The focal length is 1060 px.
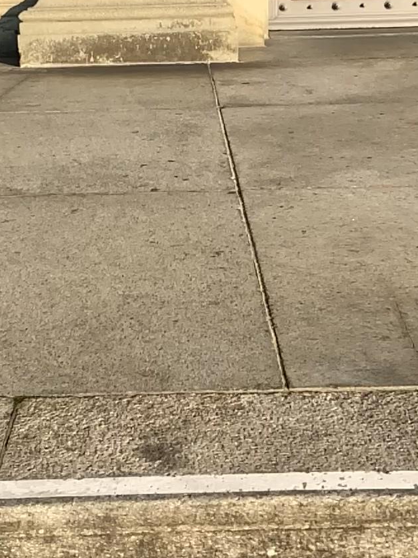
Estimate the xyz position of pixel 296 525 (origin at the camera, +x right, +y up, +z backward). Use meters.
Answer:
(0.13, -0.36, -1.61)

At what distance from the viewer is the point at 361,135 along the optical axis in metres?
3.79

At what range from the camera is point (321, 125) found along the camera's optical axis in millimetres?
3970

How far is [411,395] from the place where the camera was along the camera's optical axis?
1848mm

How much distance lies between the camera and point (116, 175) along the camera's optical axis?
332 cm

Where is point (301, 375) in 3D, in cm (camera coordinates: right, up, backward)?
(16, -17, -193)

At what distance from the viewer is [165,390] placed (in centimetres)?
188

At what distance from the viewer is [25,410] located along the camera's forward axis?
1.82 m

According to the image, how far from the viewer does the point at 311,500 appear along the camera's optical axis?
1.58 m

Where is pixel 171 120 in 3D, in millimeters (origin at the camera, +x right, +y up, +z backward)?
(-149, 621, -4114)

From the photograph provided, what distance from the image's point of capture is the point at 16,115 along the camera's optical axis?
4.27 metres

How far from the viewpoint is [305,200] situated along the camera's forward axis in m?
3.02
